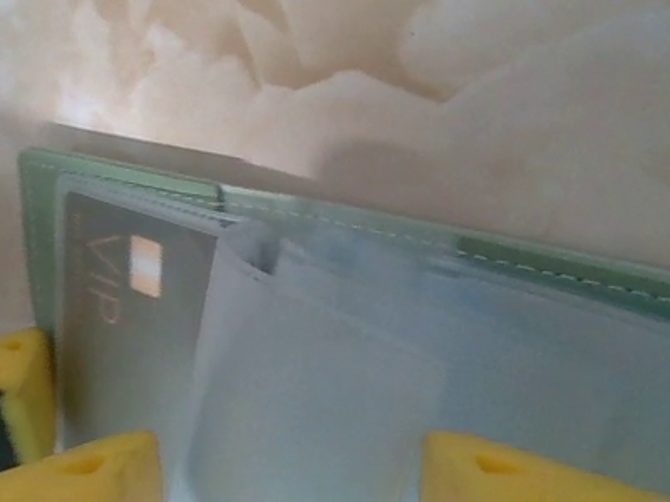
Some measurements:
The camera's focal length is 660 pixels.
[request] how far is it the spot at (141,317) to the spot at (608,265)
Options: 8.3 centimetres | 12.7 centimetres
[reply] 8.3 centimetres
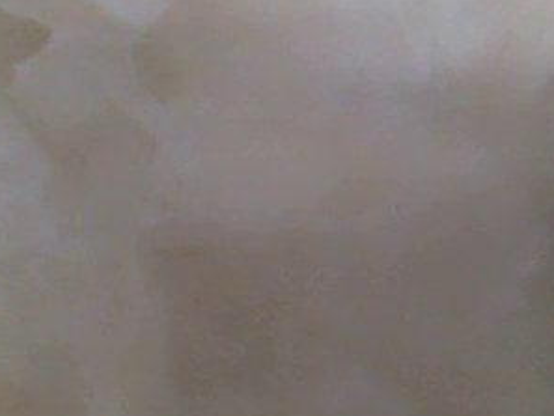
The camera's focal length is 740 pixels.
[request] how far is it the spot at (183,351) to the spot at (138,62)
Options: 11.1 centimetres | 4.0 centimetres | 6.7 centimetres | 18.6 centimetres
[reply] 4.0 centimetres
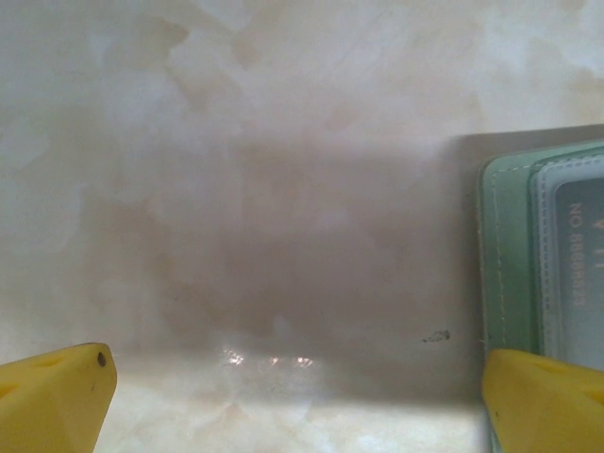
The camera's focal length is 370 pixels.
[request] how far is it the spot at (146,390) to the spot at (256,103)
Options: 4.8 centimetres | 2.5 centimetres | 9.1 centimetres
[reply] 9.1 centimetres
